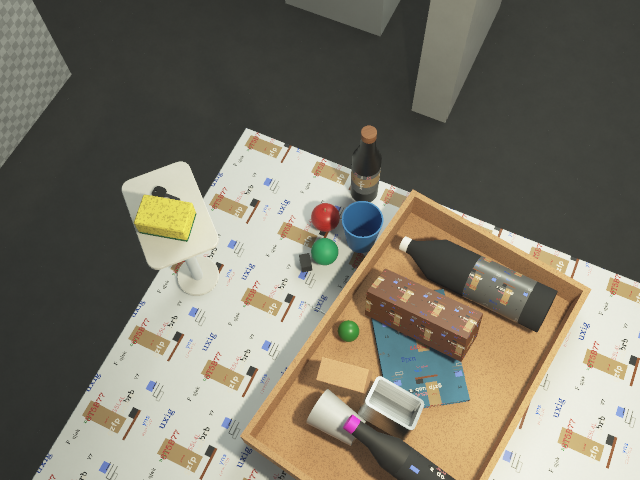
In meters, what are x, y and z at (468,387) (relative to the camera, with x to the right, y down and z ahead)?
(0.286, 0.284, 1.347)

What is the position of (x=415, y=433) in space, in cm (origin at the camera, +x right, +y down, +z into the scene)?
(17.9, 36.2, 131.2)

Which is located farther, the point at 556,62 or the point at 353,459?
the point at 556,62

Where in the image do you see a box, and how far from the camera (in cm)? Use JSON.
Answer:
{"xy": [423, 314], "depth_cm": 130.1}

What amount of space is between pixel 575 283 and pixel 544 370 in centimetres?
19.0

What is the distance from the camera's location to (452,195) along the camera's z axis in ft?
8.394

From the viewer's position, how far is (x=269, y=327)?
1.407 m

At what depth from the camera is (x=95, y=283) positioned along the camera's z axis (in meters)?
2.434

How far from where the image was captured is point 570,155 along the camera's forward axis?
2.622 m

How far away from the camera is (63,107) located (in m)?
2.751

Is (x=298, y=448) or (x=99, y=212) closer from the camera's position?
(x=298, y=448)

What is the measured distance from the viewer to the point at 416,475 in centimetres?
120.5

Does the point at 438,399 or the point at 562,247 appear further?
the point at 562,247

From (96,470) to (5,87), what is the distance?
1.692 metres

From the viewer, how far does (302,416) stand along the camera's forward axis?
4.359 ft

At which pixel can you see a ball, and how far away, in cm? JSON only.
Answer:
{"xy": [348, 331], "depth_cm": 135.5}

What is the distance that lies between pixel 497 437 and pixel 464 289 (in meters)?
0.281

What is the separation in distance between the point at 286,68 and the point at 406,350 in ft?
5.695

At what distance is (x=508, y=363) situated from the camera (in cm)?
136.6
